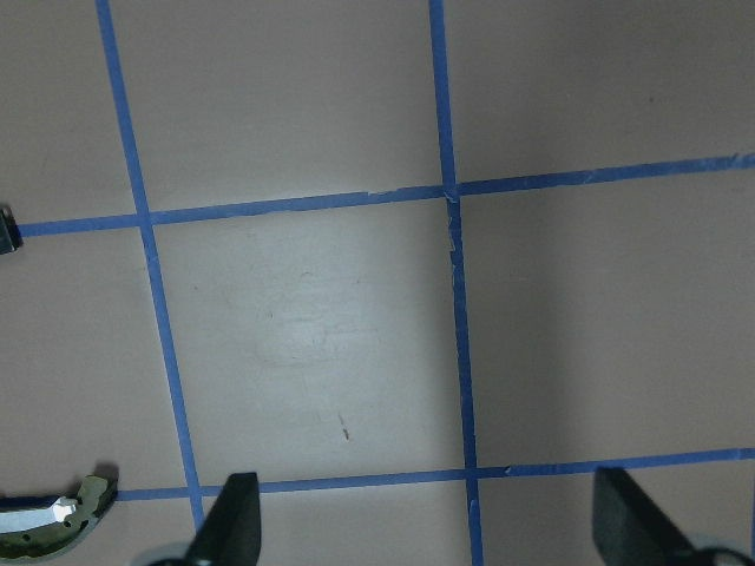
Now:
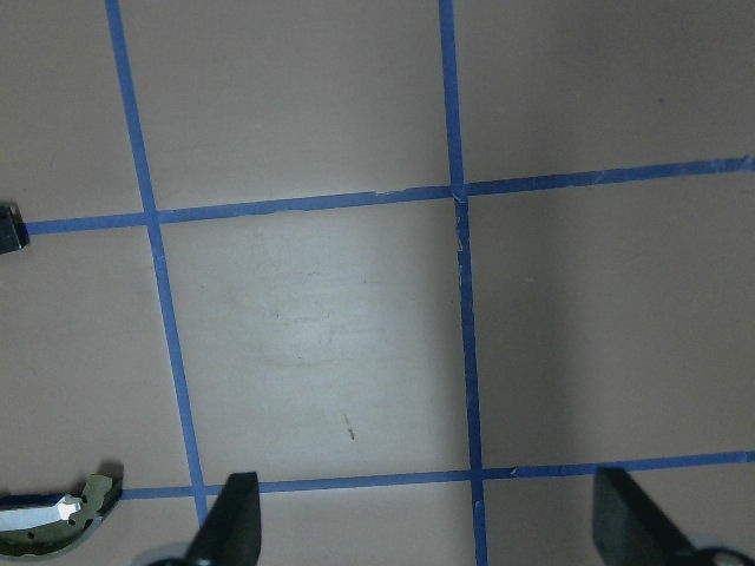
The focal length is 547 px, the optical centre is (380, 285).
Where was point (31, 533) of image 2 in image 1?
[26, 535]
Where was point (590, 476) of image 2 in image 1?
[588, 476]
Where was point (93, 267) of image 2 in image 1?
[87, 268]
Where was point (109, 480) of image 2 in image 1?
[104, 481]
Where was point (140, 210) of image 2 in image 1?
[133, 211]
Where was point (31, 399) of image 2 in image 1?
[25, 401]
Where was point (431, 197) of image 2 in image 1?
[423, 197]
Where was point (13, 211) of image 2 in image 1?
[6, 213]
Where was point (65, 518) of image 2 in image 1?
[60, 520]
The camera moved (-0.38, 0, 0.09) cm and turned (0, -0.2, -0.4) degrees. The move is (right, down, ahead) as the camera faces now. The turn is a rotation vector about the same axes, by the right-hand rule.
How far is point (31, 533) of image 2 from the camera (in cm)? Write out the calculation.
In image 1: (26, 535)
Lens distortion: small
Corrected for the turn = (26, 535) rotated by (0, 0.2, 0.4) degrees = (27, 532)
Shift in x = 27 - 31 = -4 px, too small to triangulate
Depth by eye ≈ 46.7 cm
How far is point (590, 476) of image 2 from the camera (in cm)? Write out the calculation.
In image 1: (588, 476)
Lens distortion: small
Corrected for the turn = (588, 476) rotated by (0, 0.2, 0.4) degrees = (589, 478)
Shift in y = 478 - 476 = 2 px, too small to triangulate
Depth by eye ≈ 46.3 cm
